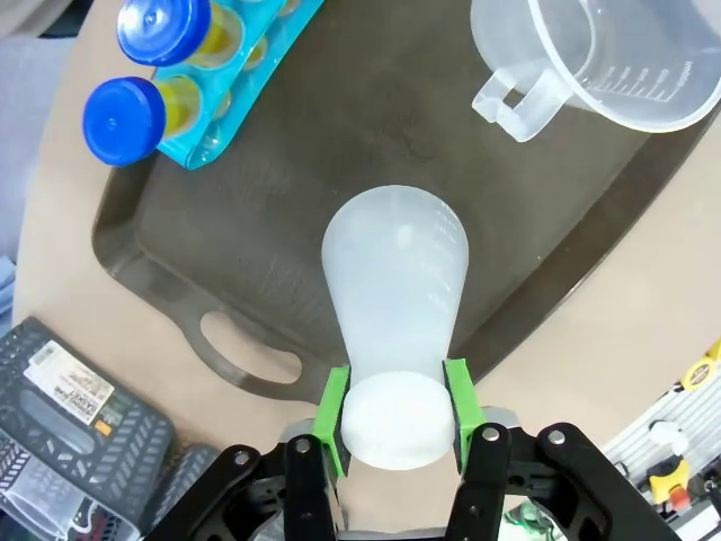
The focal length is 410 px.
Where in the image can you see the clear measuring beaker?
(597, 56)

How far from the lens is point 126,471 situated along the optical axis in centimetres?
28.6

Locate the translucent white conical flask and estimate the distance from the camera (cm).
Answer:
[394, 282], 16.2 cm

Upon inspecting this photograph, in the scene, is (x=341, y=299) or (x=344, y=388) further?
(x=341, y=299)

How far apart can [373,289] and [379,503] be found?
13.80 inches

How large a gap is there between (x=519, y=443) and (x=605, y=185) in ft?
0.673

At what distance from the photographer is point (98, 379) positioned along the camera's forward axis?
1.089 ft

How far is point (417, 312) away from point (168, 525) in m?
0.110

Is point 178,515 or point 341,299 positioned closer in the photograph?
point 178,515

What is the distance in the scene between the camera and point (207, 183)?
24.9 centimetres

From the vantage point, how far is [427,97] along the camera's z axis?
0.717 ft

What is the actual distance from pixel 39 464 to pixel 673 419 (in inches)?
37.19

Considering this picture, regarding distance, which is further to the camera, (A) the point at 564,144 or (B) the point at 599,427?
(B) the point at 599,427

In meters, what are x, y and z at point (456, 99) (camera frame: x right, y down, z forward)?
(0.053, -0.103, 0.218)

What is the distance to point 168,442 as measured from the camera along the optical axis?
35.0cm

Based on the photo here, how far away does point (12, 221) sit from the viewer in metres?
1.259

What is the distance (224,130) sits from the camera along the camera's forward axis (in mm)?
208

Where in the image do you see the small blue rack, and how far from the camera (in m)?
[232,120], 0.208 m

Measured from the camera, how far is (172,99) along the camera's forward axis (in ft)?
0.491

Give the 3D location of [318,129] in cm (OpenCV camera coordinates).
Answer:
(-2.7, -8.8, 23.1)
